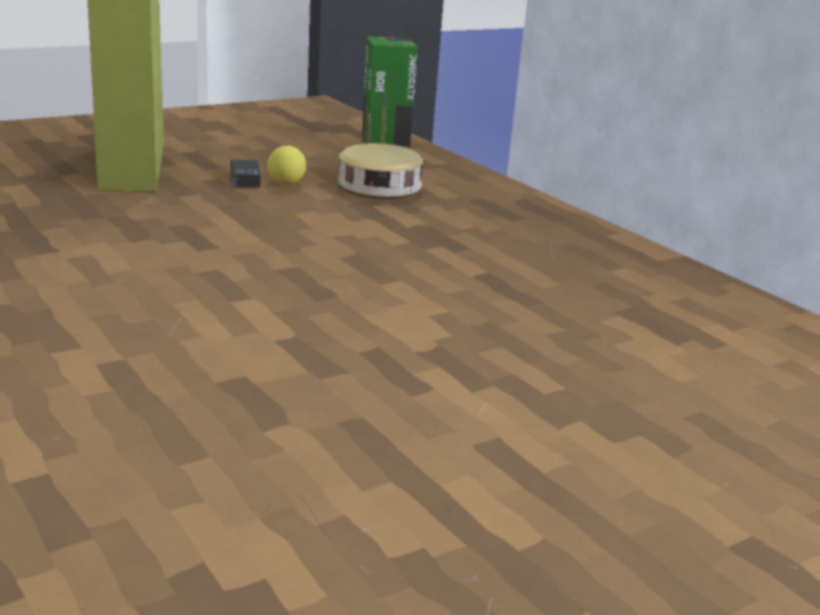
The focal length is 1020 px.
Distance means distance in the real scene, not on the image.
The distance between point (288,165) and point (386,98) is 0.190 m.
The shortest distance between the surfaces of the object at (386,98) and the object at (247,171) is 0.157 m.
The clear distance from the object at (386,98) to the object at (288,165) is 0.142 m.
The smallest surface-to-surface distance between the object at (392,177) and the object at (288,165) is 0.034 m.
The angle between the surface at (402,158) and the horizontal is 1 degree.
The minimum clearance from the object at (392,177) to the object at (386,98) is 0.092 m.
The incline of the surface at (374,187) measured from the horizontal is 90 degrees.
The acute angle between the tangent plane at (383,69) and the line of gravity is 0 degrees.
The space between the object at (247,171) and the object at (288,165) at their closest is 0.009 m.
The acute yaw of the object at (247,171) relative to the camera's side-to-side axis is 78 degrees.
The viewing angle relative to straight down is 66 degrees.
